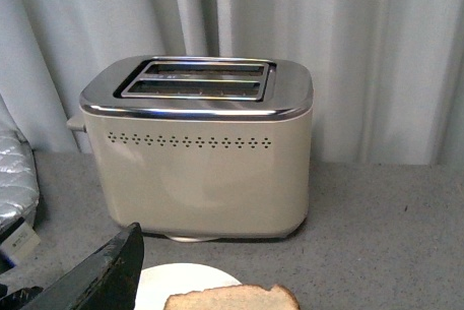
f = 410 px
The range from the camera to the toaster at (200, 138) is 16.2 in.
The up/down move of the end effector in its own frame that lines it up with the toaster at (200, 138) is 5.2 in down.
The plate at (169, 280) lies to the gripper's left.
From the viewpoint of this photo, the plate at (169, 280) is 17.0 in away.
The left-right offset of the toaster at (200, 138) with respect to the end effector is 3.0 in left.
